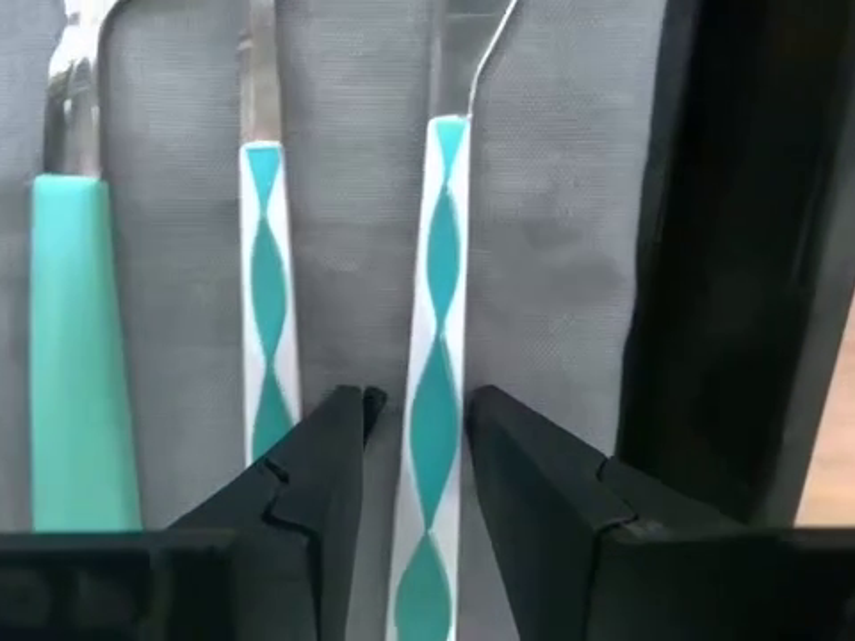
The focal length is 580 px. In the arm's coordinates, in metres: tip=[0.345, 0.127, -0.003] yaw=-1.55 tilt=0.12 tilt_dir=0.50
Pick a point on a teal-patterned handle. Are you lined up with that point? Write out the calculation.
Teal-patterned handle: at (431, 321)
Where the gripper would land: (429, 420)
Offset right in the picture ≈ 0.000 m
Offset up in the picture ≈ 0.020 m
Picture right, in the arm's axes = (cos(yaw), sin(yaw)) = (cos(-1.55), sin(-1.55)) = (0.021, -1.000)
Picture up, in the arm's axes = (-sin(yaw), cos(yaw)) = (1.000, 0.021)
Move = offset right × picture right + offset up × picture up = 0.000 × (0.021, -1.000) + 0.020 × (1.000, 0.021) = (0.020, 0.000) m
New position = tip + move = (0.345, 0.127) + (0.020, 0.000) = (0.365, 0.127) m
Distance to move = √(0.020² + 0.000²) = 0.02000 m
Lined up (within 0.02 m)? 0.02000 ≥ 0.02, so no
